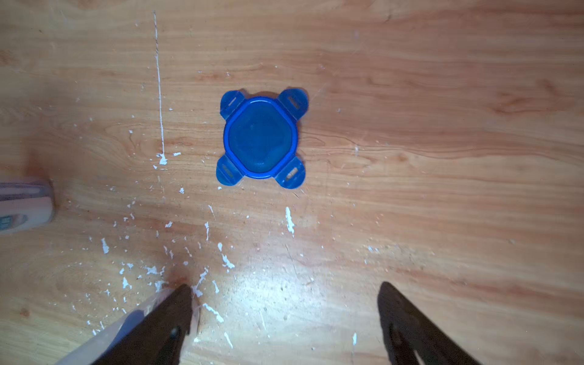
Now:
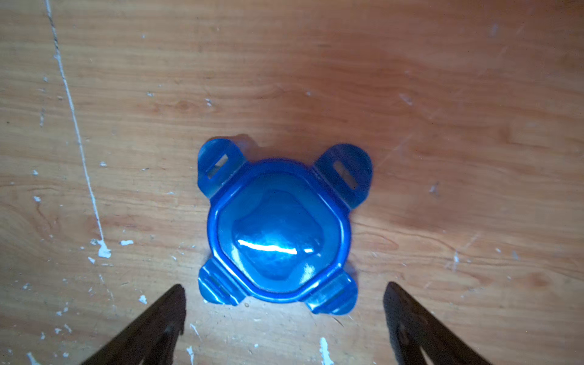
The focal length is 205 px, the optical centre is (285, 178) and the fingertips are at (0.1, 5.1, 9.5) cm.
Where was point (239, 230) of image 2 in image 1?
[240, 136]
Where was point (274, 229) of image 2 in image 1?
[258, 134]
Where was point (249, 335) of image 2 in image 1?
[243, 209]
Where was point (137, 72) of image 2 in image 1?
[194, 62]
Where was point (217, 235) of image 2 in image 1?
[228, 139]
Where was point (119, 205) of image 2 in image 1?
[175, 131]
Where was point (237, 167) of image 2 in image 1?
[240, 102]
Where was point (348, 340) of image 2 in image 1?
[301, 207]
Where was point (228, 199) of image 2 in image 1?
[235, 118]
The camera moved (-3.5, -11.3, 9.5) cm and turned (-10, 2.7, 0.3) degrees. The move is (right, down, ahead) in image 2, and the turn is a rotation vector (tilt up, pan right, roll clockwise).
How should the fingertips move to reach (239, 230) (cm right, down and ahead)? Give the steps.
In image 1: (240, 136)
Lens distortion: small
Without the rotation = (240, 136) rotated by (10, -2.7, -0.3) degrees = (227, 96)
Parallax in y = 96 - 230 = -134 px
Pixels from centre = 96 - 178 = -82 px
Depth = (focal length * move down - pixels from centre * move ahead) / parallax = (205 * (-11.3) - (-82) * 9.5) / (-134) = (-2316.5 - (-779)) / (-134) = -1537.5 / (-134) = 11.5 cm
Right of the camera = (x - centre x) * depth / focal length = (239 - 285) * 11.5 / 205 = -2.6 cm
Down from the camera = (y - centre y) * depth / focal length = (230 - 178) * 11.5 / 205 = 2.9 cm
Offset = (right, down, depth) - fingertips = (-2.6, 2.9, 11.5) - (0.1, 5.1, 9.5) = (-2.7, -2.2, 2.0) cm
Between the fingers? no
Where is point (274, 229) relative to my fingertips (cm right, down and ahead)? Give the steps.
In image 1: (258, 134)
Lens distortion: small
Without the rotation = (258, 134) rotated by (10, -2.7, -0.3) degrees = (246, 94)
Parallax in y = 94 - 229 = -135 px
Pixels from centre = 94 - 178 = -84 px
Depth = (focal length * move down - pixels from centre * move ahead) / parallax = (205 * (-11.3) - (-84) * 9.5) / (-135) = (-2316.5 - (-798)) / (-135) = -1518.5 / (-135) = 11.2 cm
Right of the camera ~ -0.6 cm
Down from the camera ~ 2.6 cm
Offset = (right, down, depth) - fingertips = (-0.6, 2.6, 11.2) - (0.1, 5.1, 9.5) = (-0.7, -2.5, 1.7) cm
Between the fingers? no
